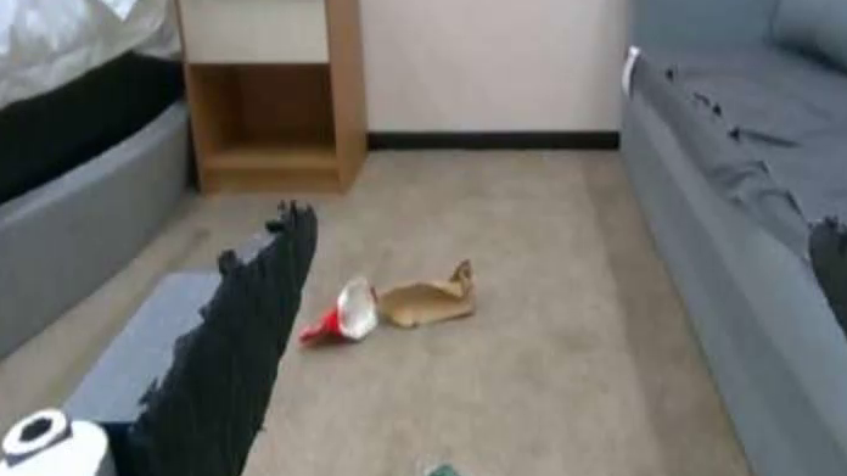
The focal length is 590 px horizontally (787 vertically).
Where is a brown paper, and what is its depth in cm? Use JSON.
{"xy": [420, 303], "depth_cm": 113.6}
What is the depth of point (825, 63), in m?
1.354
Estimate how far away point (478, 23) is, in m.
1.834
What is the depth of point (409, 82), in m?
1.877
